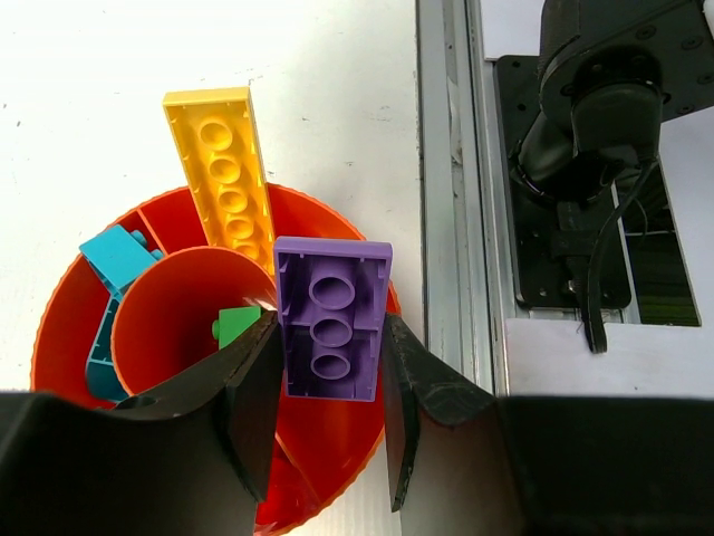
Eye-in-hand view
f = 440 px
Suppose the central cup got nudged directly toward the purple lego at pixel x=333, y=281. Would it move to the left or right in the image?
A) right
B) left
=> A) right
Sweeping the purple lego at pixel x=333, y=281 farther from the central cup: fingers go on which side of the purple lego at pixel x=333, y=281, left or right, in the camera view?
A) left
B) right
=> A) left
